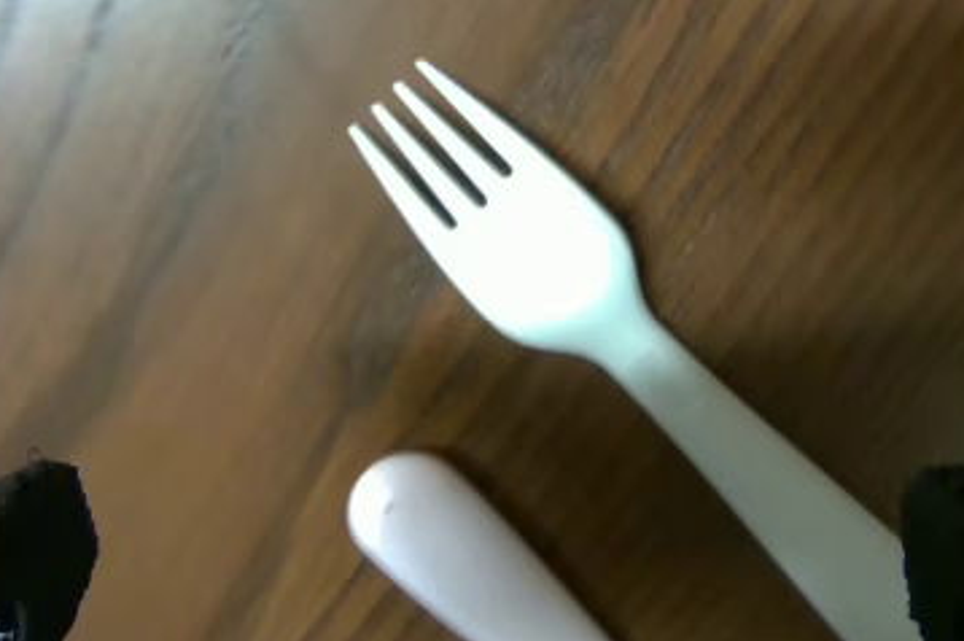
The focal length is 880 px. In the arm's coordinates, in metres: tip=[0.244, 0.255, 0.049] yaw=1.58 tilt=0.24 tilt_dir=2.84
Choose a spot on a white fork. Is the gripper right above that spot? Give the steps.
White fork: at (537, 257)
Spot straight below the gripper: (456, 314)
Gap right in the picture: about 0.013 m
Gap up in the picture: about 0.013 m
Picture right, in the arm's axes = (cos(yaw), sin(yaw)) = (cos(1.58), sin(1.58)) = (-0.009, 1.000)
Picture up, in the arm's axes = (-sin(yaw), cos(yaw)) = (-1.000, -0.009)
Move = gap right * picture right + gap up * picture up = 0.013 * (-0.009, 1.000) + 0.013 * (-1.000, -0.009) = (-0.013, 0.013) m
New position = tip + move = (0.244, 0.255) + (-0.013, 0.013) = (0.231, 0.268) m
Distance to move = sqrt((-0.013)^2 + 0.013^2) = 0.018 m
Lined up (within 0.02 m)? 0.018 < 0.02, so yes
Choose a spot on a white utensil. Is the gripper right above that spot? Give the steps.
White utensil: at (434, 537)
Spot straight below the gripper: (456, 314)
Gap right in the picture: about -0.004 m
Gap up in the picture: about -0.042 m
Picture right, in the arm's axes = (cos(yaw), sin(yaw)) = (cos(1.58), sin(1.58)) = (-0.009, 1.000)
Picture up, in the arm's axes = (-sin(yaw), cos(yaw)) = (-1.000, -0.009)
Move = gap right * picture right + gap up * picture up = -0.004 * (-0.009, 1.000) + (-0.042) * (-1.000, -0.009) = (0.042, -0.004) m
New position = tip + move = (0.244, 0.255) + (0.042, -0.004) = (0.286, 0.251) m
Distance to move = sqrt(0.042^2 + (-0.004)^2) = 0.042 m
Lined up (within 0.02 m)? 0.042 >= 0.02, so no
